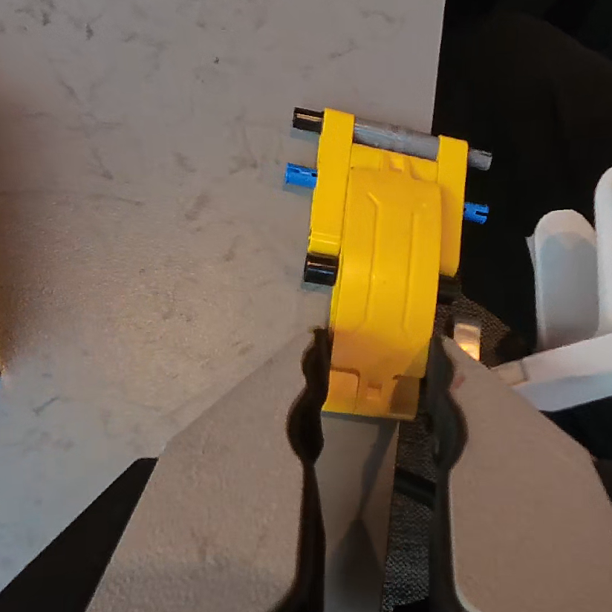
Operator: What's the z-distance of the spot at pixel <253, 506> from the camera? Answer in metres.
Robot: 0.08 m
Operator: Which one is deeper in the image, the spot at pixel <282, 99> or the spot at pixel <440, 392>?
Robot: The spot at pixel <282, 99>
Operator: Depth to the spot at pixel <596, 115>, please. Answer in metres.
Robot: 0.34 m
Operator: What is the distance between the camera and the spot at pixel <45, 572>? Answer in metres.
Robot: 0.08 m
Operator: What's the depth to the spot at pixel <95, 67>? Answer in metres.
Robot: 0.16 m
